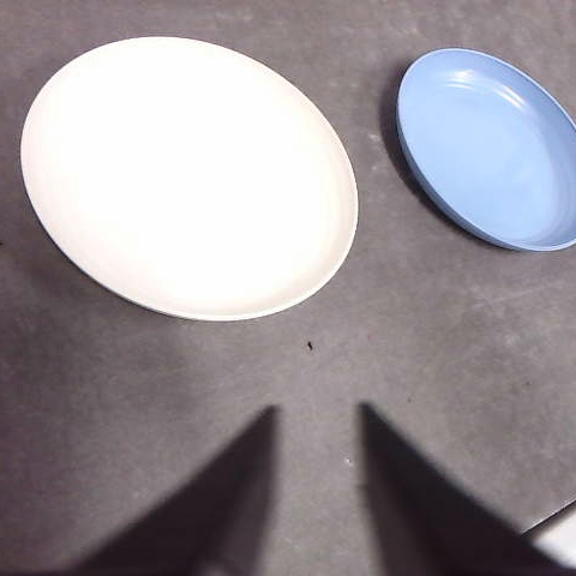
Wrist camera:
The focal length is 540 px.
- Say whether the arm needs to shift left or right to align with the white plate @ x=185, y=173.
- Left.
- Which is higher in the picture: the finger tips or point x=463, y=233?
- Point x=463, y=233.
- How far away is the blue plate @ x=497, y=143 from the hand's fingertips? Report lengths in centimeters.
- Roughly 43.0 centimeters.
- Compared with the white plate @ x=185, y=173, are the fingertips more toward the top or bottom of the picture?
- Bottom.
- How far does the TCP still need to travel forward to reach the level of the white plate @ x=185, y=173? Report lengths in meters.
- Roughly 0.252 meters.
